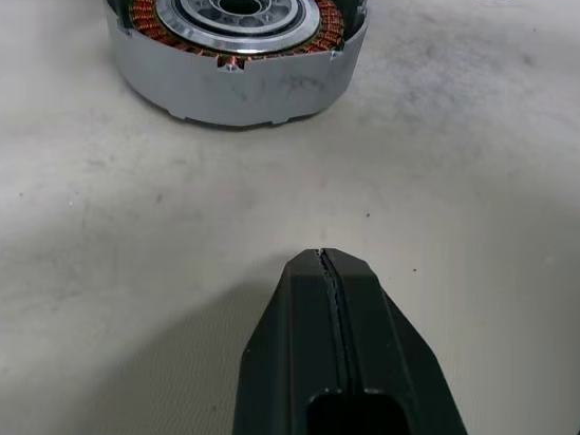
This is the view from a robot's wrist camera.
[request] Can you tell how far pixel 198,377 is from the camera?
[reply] 90mm.
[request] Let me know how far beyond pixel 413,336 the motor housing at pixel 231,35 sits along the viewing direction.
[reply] 67mm.
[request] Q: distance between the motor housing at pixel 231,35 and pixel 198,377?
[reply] 104mm.
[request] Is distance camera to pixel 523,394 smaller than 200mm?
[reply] Yes.
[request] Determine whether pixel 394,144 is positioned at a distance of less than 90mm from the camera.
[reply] No.
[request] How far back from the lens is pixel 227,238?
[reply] 113mm.
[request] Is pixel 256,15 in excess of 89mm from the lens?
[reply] Yes.
